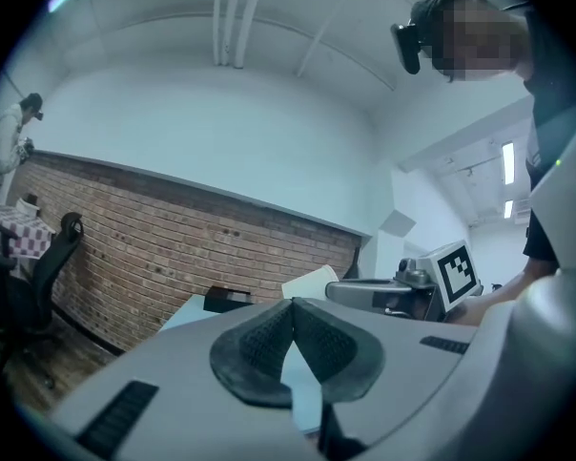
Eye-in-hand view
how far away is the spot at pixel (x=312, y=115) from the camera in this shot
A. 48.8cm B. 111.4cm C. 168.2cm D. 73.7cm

B. 111.4cm

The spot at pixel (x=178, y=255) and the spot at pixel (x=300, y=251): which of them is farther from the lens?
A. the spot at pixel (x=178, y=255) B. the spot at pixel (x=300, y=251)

B. the spot at pixel (x=300, y=251)

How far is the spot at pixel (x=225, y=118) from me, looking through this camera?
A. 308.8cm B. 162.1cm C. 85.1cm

C. 85.1cm

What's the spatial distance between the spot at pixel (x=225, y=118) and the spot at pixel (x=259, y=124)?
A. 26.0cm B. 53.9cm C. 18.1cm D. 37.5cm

A. 26.0cm

